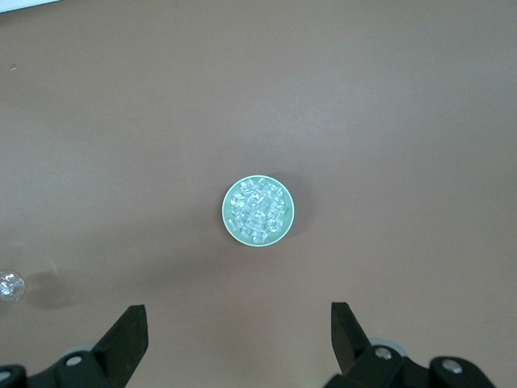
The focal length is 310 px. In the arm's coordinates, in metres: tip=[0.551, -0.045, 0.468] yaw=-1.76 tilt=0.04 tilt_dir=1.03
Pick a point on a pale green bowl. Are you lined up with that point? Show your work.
Pale green bowl: pixel (273, 238)
Spot straight below the gripper: (261, 203)
Offset right in the image ≈ 0.023 m
Offset up in the image ≈ -0.066 m
Image right, in the arm's axes = (cos(yaw), sin(yaw)) = (cos(-1.76), sin(-1.76)) = (-0.188, -0.982)
Image up, in the arm's axes = (-sin(yaw), cos(yaw)) = (0.982, -0.188)
Move = offset right · image right + offset up · image up = 0.023 · (-0.188, -0.982) + (-0.066) · (0.982, -0.188) = (-0.069, -0.010) m
Target = tip + move = (0.551, -0.045) + (-0.069, -0.010) = (0.482, -0.055) m
Length of the move = √((-0.069)² + (-0.010)²) = 0.070 m
Lined up (within 0.02 m)? 0.070 ≥ 0.02, so no
